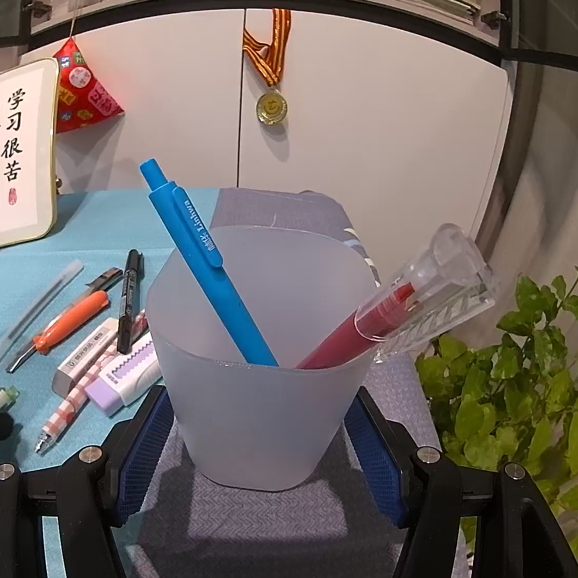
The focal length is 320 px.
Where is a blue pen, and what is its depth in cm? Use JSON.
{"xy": [205, 259], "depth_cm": 10.3}
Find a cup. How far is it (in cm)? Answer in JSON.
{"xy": [257, 368], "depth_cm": 7.3}
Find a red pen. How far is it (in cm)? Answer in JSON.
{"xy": [345, 332], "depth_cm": 7.4}
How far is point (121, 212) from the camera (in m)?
0.358
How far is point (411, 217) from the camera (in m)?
0.590
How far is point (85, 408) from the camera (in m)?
0.156
